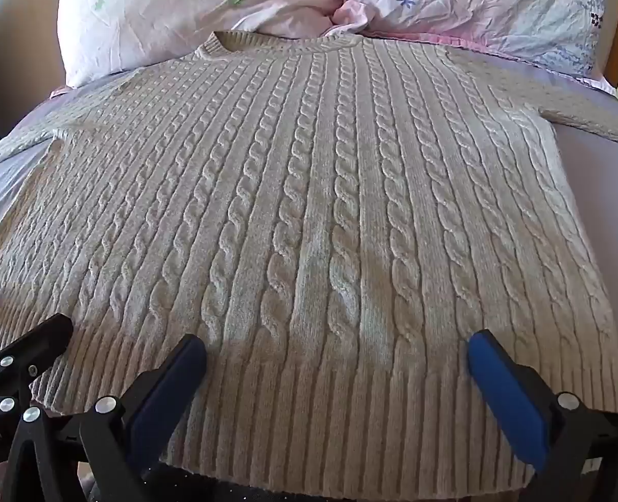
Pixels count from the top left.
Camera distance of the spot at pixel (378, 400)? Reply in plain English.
The depth of the spot at pixel (378, 400) is 0.096 meters.
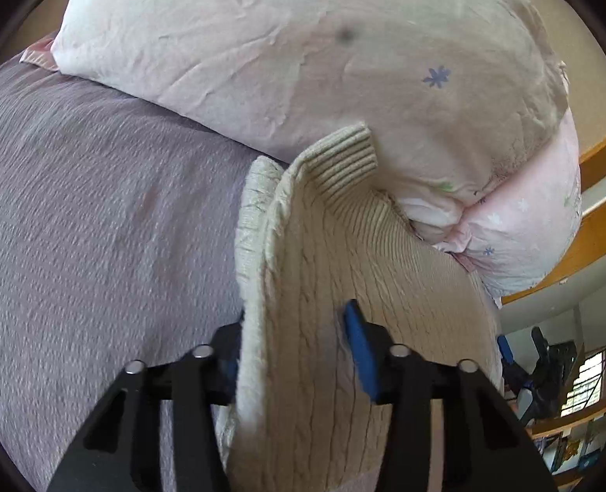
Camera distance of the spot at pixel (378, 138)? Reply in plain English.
The depth of the spot at pixel (378, 138) is 0.147 meters.
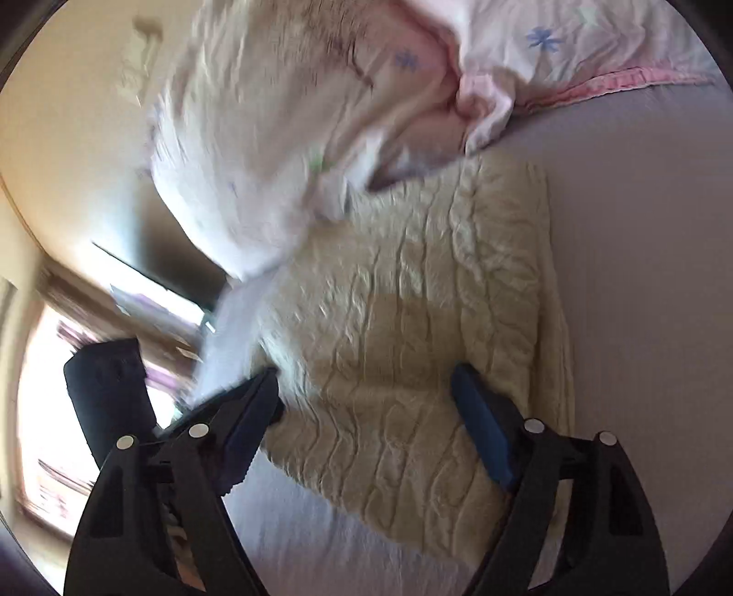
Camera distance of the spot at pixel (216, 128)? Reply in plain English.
The depth of the spot at pixel (216, 128) is 0.241 meters.
